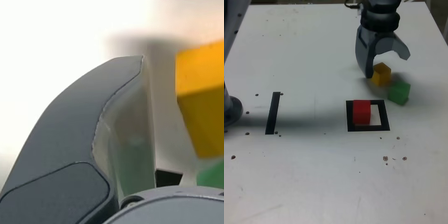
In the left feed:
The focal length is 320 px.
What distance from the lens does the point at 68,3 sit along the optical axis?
160 mm

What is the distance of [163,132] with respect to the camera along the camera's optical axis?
7.90 inches

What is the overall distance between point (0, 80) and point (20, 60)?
0.068ft

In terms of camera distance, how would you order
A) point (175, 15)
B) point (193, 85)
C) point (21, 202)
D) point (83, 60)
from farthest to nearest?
point (83, 60), point (175, 15), point (193, 85), point (21, 202)

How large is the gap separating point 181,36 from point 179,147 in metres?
0.08

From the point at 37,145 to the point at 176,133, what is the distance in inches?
5.08

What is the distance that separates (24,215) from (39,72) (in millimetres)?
129

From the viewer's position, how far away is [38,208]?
0.07m

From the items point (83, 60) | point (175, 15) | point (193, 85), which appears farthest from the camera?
point (83, 60)

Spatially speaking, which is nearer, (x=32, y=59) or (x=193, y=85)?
(x=193, y=85)

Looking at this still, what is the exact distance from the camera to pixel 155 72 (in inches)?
6.89

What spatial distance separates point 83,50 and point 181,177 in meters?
0.11

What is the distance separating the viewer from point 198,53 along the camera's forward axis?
0.15 m

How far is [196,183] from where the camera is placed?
224 mm

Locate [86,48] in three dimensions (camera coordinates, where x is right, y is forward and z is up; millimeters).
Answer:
(-13, 173, 34)

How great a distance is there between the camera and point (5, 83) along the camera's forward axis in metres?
0.20

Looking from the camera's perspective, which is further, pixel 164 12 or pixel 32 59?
pixel 32 59

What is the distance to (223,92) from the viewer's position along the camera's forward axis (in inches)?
4.96

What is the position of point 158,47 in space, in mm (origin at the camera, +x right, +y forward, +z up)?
(25, 166, 34)

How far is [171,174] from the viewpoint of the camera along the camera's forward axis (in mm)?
223

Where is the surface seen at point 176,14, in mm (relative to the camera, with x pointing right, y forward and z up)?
(32, 153, 48)

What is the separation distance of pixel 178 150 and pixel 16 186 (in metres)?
0.15

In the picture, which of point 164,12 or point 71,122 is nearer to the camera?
point 71,122
